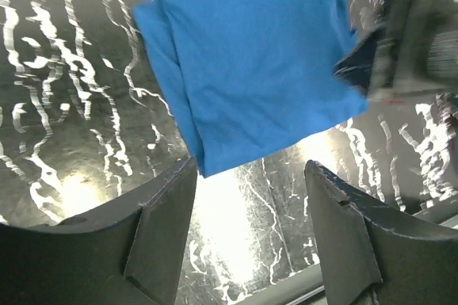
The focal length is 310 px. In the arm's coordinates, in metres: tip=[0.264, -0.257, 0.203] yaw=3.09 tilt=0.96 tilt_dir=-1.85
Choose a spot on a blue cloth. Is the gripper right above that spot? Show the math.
Blue cloth: at (246, 47)
Spot straight below the gripper: (198, 156)
Offset right in the picture ≈ 0.048 m
Offset up in the picture ≈ 0.119 m
Picture right, in the arm's axes = (cos(yaw), sin(yaw)) = (cos(3.09), sin(3.09)) = (-0.999, 0.052)
Picture up, in the arm's axes = (-sin(yaw), cos(yaw)) = (-0.052, -0.999)
Move = offset right × picture right + offset up × picture up = 0.048 × (-0.999, 0.052) + 0.119 × (-0.052, -0.999) = (-0.054, -0.116) m
Target = tip + move = (0.264, -0.257) + (-0.054, -0.116) = (0.210, -0.373) m
Length of the move = √((-0.054)² + (-0.116)²) = 0.128 m
Lined up (within 0.02 m)? 0.128 ≥ 0.02, so no
